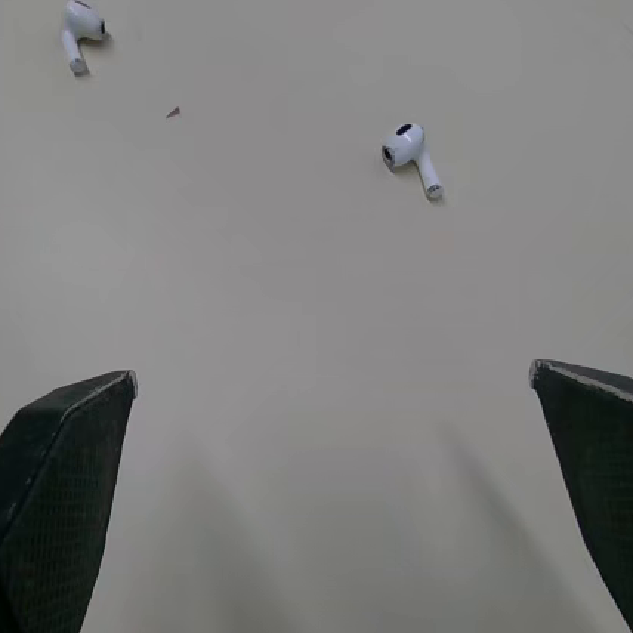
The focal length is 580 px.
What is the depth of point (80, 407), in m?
0.079
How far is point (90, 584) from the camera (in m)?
0.081
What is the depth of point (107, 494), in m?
0.089
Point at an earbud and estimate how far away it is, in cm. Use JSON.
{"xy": [83, 22], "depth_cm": 22.4}
